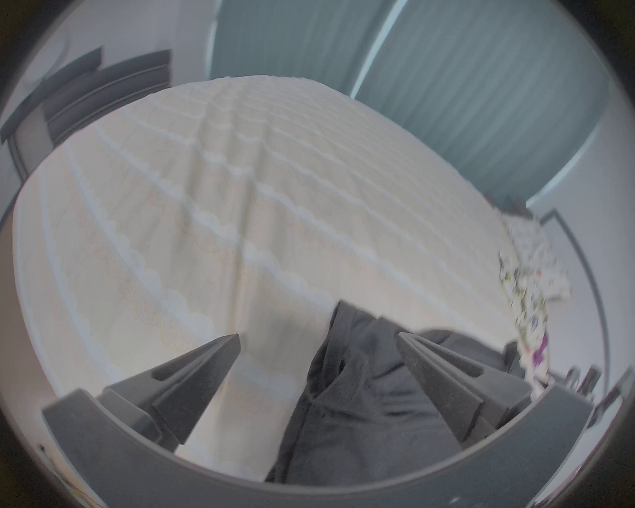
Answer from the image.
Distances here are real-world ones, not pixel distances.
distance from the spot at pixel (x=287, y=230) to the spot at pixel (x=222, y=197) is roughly 0.079 m
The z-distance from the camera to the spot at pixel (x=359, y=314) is 0.148 m.
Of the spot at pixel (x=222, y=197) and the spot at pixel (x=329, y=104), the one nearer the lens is the spot at pixel (x=222, y=197).
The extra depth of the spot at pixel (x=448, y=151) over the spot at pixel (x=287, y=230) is 0.861 m.
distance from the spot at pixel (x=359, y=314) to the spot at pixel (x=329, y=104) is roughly 0.711 m
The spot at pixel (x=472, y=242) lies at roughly 0.364 m from the camera.
